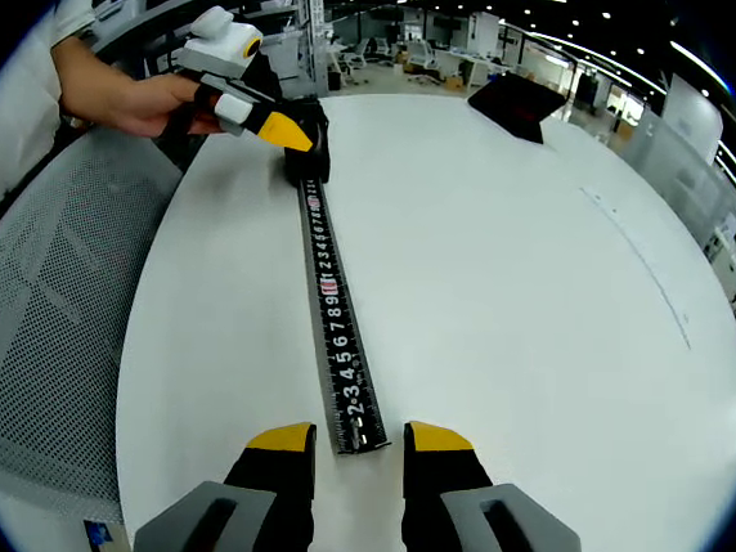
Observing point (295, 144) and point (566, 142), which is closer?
point (295, 144)

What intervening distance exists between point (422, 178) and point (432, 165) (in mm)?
38

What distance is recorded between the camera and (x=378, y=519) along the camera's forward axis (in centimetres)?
9.7

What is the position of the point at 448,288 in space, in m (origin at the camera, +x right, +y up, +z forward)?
(0.056, -0.009, 0.185)

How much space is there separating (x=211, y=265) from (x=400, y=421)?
19.1 cm

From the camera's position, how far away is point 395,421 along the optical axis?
13.2cm

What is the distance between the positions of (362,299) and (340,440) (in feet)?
0.311

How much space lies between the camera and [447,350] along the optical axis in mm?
157

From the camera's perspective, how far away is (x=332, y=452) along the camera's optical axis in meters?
0.120

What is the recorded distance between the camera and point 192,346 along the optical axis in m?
0.155

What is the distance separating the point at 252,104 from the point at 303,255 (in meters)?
0.135

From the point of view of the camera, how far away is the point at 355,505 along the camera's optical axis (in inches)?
4.02

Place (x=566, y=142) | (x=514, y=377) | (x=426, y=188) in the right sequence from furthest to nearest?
1. (x=566, y=142)
2. (x=426, y=188)
3. (x=514, y=377)

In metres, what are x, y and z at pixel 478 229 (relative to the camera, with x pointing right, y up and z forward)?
(0.099, 0.042, 0.229)

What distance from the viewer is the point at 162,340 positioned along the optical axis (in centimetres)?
15.6

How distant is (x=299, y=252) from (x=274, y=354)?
0.091 meters

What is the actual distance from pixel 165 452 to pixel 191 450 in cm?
2.2

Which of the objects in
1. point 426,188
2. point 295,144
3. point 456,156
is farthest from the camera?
point 456,156

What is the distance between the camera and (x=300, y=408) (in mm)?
135

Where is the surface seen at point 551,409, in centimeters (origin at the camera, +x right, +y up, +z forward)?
(11.7, -8.2, 12.8)

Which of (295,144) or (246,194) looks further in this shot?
(246,194)

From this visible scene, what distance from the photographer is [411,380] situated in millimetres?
146

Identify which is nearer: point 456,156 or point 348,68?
point 456,156
